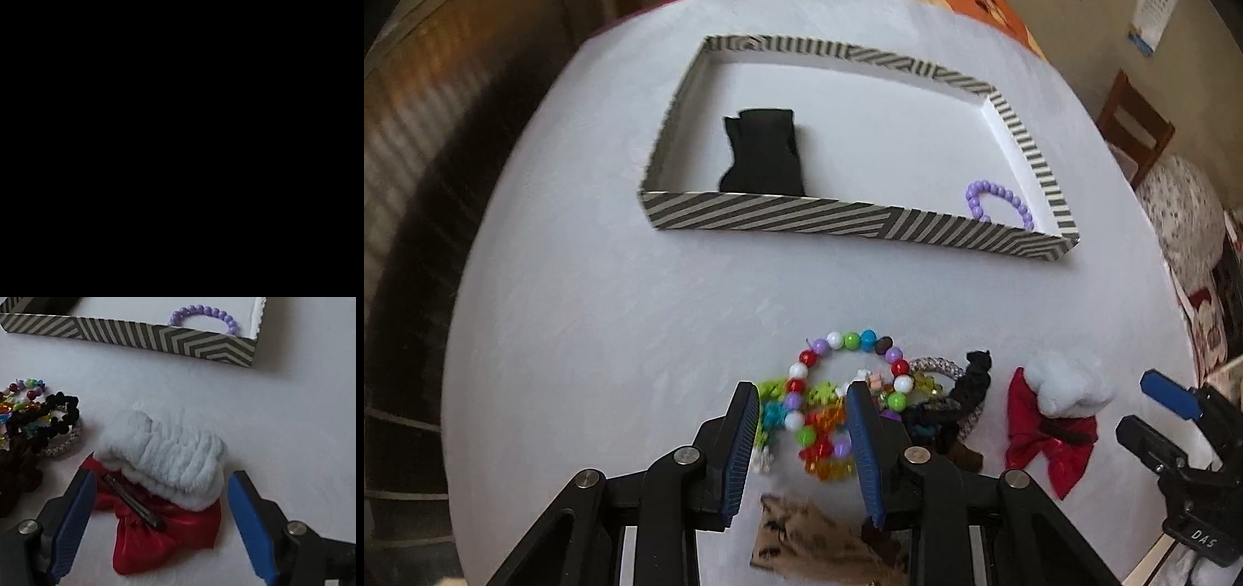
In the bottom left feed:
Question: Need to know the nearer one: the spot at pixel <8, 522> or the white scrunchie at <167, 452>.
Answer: The white scrunchie at <167, 452>

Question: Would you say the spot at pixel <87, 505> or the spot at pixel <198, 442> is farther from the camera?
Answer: The spot at pixel <198, 442>

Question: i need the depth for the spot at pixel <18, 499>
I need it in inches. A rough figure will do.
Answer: Approx. 8 in

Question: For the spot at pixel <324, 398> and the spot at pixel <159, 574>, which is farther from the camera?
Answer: The spot at pixel <324, 398>

